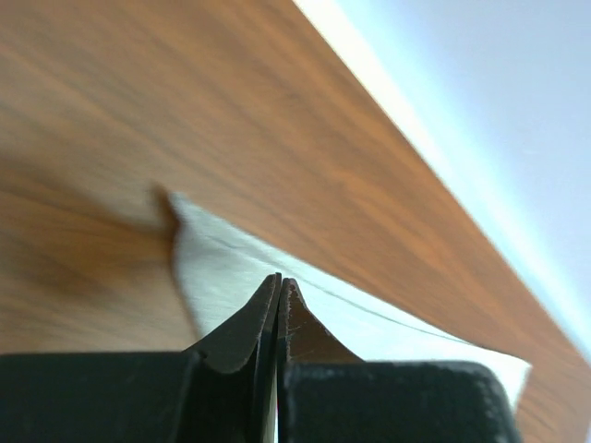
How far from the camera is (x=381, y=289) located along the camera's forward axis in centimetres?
27.0

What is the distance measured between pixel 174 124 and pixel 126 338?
0.10 m

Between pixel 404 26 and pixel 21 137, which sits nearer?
pixel 21 137

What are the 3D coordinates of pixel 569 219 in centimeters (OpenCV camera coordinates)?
(25.0, -0.5, 33.2)

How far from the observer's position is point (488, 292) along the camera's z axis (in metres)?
0.38

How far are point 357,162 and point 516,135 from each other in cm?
13.0

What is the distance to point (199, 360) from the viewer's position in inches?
1.48

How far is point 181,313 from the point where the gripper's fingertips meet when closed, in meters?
0.06

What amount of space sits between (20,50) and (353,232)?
0.628 feet

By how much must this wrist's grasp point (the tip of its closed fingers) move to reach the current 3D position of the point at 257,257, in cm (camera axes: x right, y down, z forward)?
(-1.7, -0.6, 5.3)

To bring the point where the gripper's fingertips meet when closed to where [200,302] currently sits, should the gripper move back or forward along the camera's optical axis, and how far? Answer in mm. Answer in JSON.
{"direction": "forward", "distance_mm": 35}

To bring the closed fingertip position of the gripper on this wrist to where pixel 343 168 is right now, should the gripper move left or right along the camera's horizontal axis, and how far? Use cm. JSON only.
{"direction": "right", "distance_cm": 3.5}

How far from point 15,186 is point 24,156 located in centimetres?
1.2

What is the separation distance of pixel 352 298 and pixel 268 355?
7.13 inches

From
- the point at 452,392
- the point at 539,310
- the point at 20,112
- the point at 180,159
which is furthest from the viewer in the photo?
the point at 539,310

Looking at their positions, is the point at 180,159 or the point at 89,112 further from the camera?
the point at 180,159

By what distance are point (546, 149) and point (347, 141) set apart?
0.516 feet

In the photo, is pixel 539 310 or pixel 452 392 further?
pixel 539 310

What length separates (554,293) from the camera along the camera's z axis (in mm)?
497

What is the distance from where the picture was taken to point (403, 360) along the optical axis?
0.965 ft

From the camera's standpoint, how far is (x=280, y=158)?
20.2 centimetres

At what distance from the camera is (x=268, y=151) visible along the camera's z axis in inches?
7.77

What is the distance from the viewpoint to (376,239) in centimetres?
25.9

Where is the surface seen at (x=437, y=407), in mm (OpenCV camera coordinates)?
(12, 16, 31)

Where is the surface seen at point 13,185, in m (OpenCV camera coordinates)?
(-0.108, -0.015, 0.134)

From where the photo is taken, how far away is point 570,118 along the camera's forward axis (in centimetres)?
23.2

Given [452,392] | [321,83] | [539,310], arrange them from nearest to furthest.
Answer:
[452,392] → [321,83] → [539,310]
